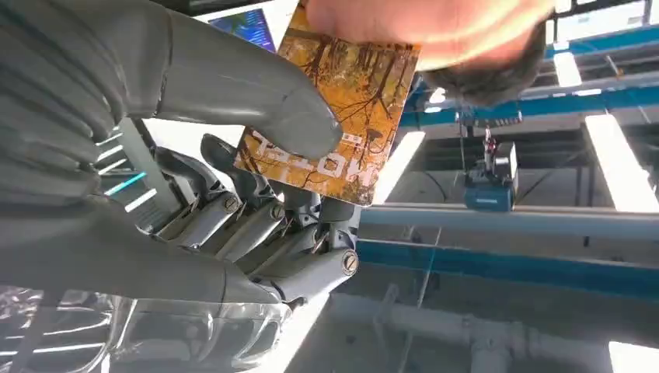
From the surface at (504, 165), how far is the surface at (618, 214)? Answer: Best guess: 2.3 feet.
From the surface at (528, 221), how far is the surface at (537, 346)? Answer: Best guess: 2.4 feet.
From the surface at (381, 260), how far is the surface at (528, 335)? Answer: Best guess: 3.1 feet.
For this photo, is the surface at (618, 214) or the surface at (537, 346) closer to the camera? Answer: It's the surface at (537, 346).
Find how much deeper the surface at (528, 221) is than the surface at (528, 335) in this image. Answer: Something like 1.3 feet.
